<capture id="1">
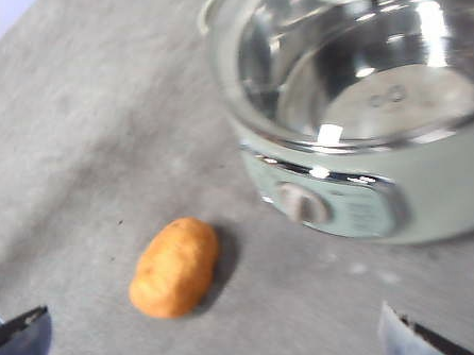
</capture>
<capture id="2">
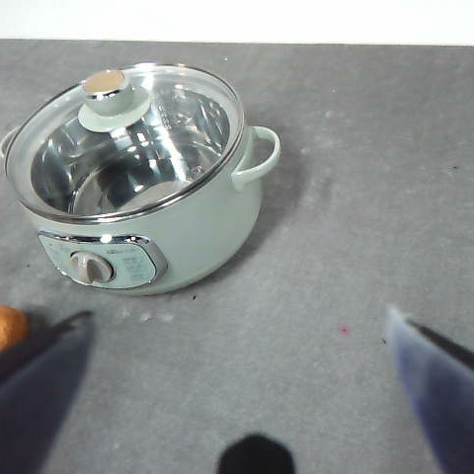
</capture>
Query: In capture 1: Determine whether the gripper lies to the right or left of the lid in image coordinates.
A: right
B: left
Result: B
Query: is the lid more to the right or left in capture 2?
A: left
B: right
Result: A
